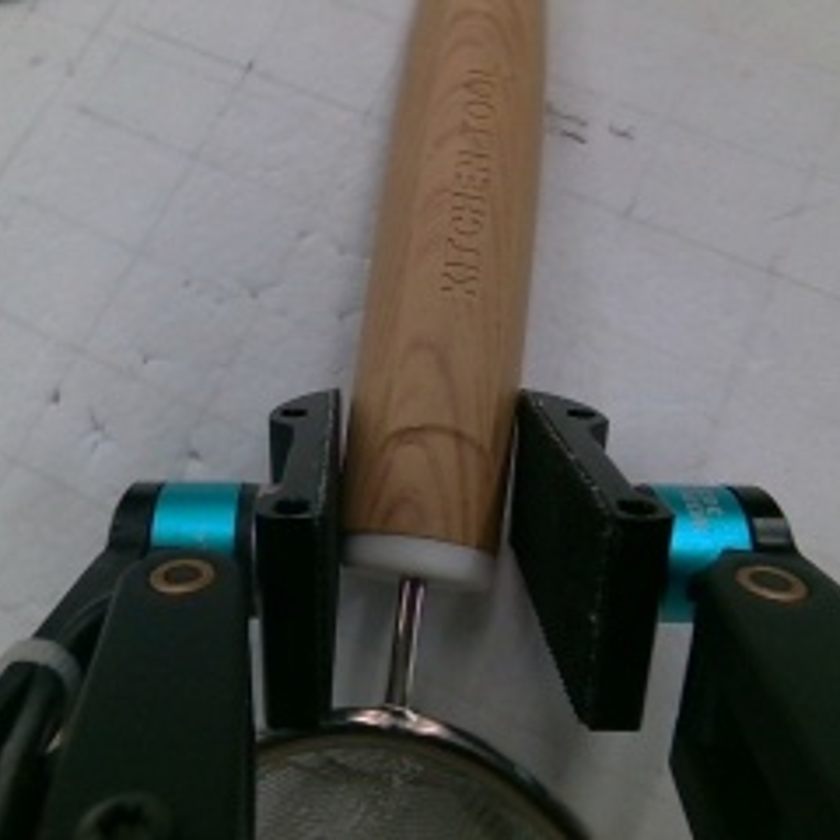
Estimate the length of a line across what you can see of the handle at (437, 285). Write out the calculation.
True size ≈ 2.0 cm
Edges: (369, 277), (526, 296)
Size in the image = √((526 - 369)² + (296 - 277)²) = 158 px
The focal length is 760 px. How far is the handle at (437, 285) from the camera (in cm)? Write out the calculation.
Distance from the camera = focal length × true size / size in the image = 760 × 2.0 / 158 = 9.6 cm
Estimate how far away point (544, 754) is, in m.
0.103
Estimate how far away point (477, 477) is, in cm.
8.6
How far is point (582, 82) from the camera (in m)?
0.131
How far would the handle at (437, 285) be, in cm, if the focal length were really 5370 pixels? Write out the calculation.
Distance from the camera = focal length × true size / size in the image = 5370 × 2.0 / 158 = 68.0 cm
